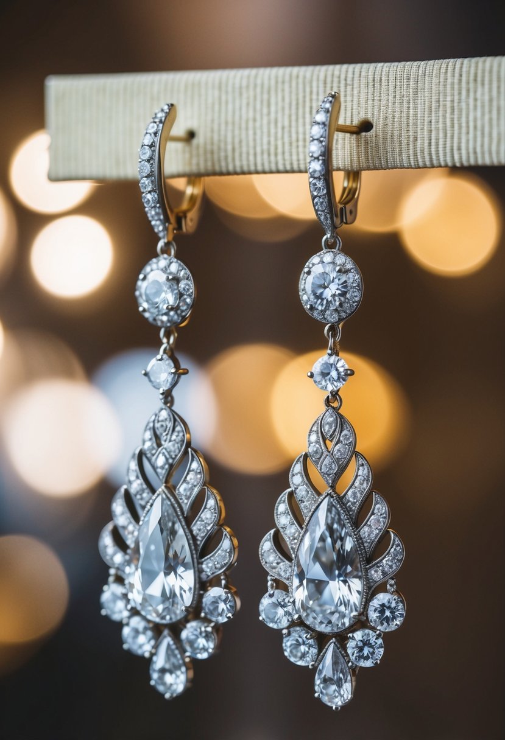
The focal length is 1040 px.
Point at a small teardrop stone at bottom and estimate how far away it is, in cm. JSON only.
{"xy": [333, 678], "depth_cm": 11.0}
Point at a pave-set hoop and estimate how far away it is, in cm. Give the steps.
Position in the image: (325, 168)
Edge pixels: (329, 94), (334, 236)
Apparent size = √((334 − 329)² + (236 − 94)²) = 142 px
True size ≈ 1.5 cm
Distance from the camera = focal length × true size / apparent size = 1040 × 1.5 / 142 = 11.0 cm
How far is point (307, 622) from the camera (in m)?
0.111
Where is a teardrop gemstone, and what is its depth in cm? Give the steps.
Position in the image: (327, 571)
Edge pixels: (327, 496), (327, 632)
Apparent size = 632 − 496 = 136 px
True size ≈ 1.4 cm
Distance from the camera = focal length × true size / apparent size = 1040 × 1.4 / 136 = 10.7 cm
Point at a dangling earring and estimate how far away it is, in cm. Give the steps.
Position in the image: (313, 519)
Edge pixels: (331, 97), (331, 705)
Apparent size = 705 − 97 = 608 px
True size ≈ 6.4 cm
Distance from the camera = focal length × true size / apparent size = 1040 × 6.4 / 608 = 10.9 cm
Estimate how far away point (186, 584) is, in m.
0.115
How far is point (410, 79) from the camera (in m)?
0.112
